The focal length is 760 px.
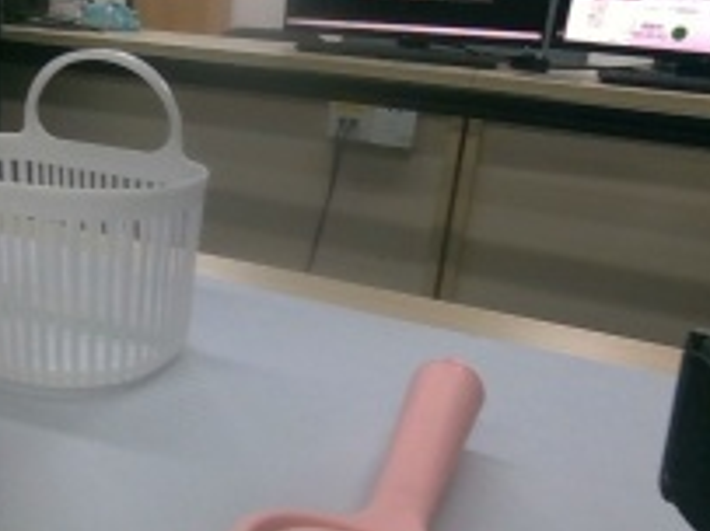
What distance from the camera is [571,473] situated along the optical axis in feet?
1.015

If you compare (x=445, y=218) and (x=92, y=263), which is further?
(x=445, y=218)

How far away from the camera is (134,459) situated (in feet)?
0.921

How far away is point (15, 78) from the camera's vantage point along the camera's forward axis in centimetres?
166.8

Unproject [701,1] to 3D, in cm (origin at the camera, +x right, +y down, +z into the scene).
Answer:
(67.0, -51.6, 162.8)

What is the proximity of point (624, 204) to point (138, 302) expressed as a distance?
1252 mm

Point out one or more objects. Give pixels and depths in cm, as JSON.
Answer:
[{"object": "white slotted basket", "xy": [57, 267], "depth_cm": 29.8}]

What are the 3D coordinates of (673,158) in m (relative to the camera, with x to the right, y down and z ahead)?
(0.531, -0.178, 1.384)

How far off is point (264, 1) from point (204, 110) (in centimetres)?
226.6

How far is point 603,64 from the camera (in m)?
1.715

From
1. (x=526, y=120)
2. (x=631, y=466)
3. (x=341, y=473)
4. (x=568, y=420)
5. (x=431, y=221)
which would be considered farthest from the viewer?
(x=431, y=221)

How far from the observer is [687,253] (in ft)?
4.658

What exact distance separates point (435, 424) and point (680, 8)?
1592mm

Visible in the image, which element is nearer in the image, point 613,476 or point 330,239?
point 613,476

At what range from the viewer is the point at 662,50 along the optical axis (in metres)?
1.671

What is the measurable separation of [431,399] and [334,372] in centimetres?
8.7

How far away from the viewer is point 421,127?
1485 mm

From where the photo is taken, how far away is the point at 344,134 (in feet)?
4.962
